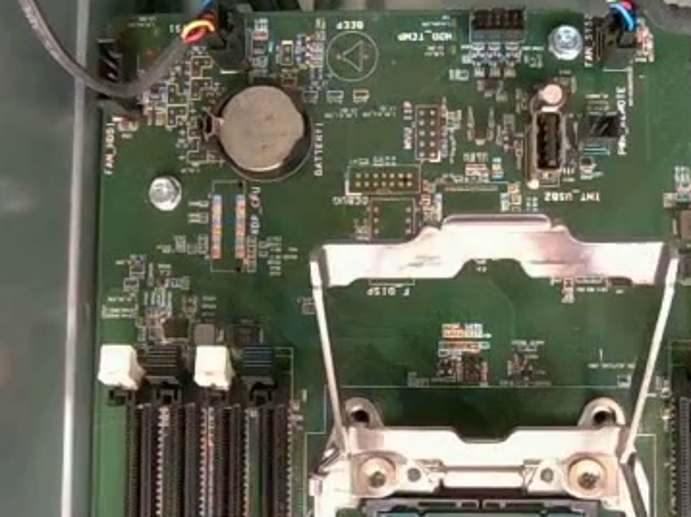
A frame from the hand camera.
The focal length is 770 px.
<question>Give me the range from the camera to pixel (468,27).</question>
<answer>18.2 centimeters</answer>
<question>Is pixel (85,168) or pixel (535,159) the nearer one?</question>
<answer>pixel (535,159)</answer>
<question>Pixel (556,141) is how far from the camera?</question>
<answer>16.5 centimeters</answer>
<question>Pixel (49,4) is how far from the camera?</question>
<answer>17.5 centimeters</answer>
